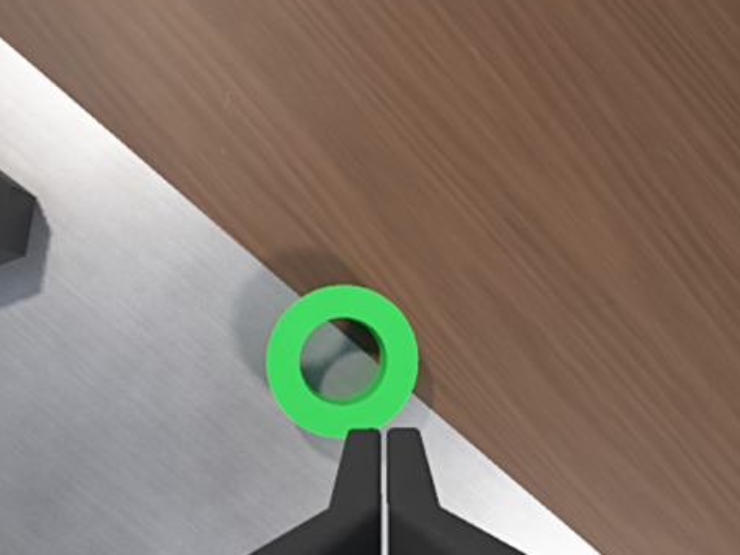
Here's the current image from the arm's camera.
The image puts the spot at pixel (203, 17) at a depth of 24 cm.
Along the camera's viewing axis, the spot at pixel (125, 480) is 23 cm out.
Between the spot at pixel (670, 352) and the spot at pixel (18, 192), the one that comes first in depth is the spot at pixel (18, 192).
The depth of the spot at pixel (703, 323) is 26 cm.
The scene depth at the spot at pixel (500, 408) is 25 cm.
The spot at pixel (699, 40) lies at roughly 27 cm from the camera.
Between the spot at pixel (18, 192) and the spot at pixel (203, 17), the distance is 10 cm.
